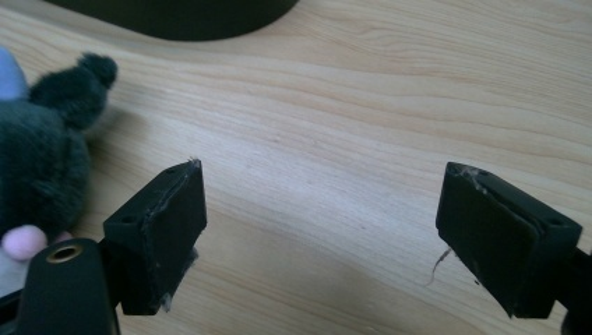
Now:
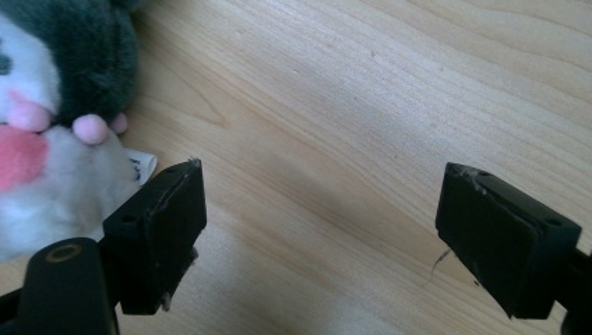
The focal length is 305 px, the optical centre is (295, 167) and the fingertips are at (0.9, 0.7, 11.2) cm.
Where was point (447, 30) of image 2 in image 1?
[373, 114]
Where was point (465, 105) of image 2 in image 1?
[410, 169]
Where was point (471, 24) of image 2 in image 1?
[390, 108]
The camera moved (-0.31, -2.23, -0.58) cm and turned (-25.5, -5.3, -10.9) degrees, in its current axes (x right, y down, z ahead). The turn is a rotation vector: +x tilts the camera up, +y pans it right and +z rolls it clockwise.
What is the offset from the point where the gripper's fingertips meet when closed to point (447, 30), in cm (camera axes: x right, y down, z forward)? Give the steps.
Same point in image 1: (373, 114)
Lens distortion: small
With the camera's turn undone = (373, 114) rotated by (25.5, 5.3, 10.9) degrees = (449, -29)
Shift in y = -29 - 30 = -59 px
Pixels from centre = -29 - 167 = -196 px
Depth = (focal length * move down - pixels from centre * move ahead) / shift = (305 * (-2.23) - (-196) * (-0.58)) / (-59) = (-680.15 - 113.68) / (-59) = -793.83 / (-59) = 13.5 cm
Right of the camera = (x - centre x) * depth / focal length = (447 - 295) * 13.5 / 305 = 6.7 cm
Down from the camera = (y - centre y) * depth / focal length = (30 - 167) * 13.5 / 305 = -6.1 cm
Offset = (right, down, depth) - fingertips = (6.7, -6.1, 13.5) - (0.9, 0.7, 11.2) = (5.8, -6.8, 2.3) cm
Between the fingers? no
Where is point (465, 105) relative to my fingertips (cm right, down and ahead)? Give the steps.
Same point in image 1: (410, 169)
Lens distortion: small
With the camera's turn undone = (410, 169) rotated by (25.5, 5.3, 10.9) degrees = (467, 51)
Shift in y = 51 - 105 = -54 px
Pixels from centre = 51 - 167 = -116 px
Depth = (focal length * move down - pixels from centre * move ahead) / shift = (305 * (-2.23) - (-116) * (-0.58)) / (-54) = (-680.15 - 67.28) / (-54) = -747.43 / (-54) = 13.8 cm
Right of the camera = (x - centre x) * depth / focal length = (465 - 295) * 13.8 / 305 = 7.7 cm
Down from the camera = (y - centre y) * depth / focal length = (105 - 167) * 13.8 / 305 = -2.8 cm
Offset = (right, down, depth) - fingertips = (7.7, -2.8, 13.8) - (0.9, 0.7, 11.2) = (6.8, -3.5, 2.6) cm
Between the fingers? no
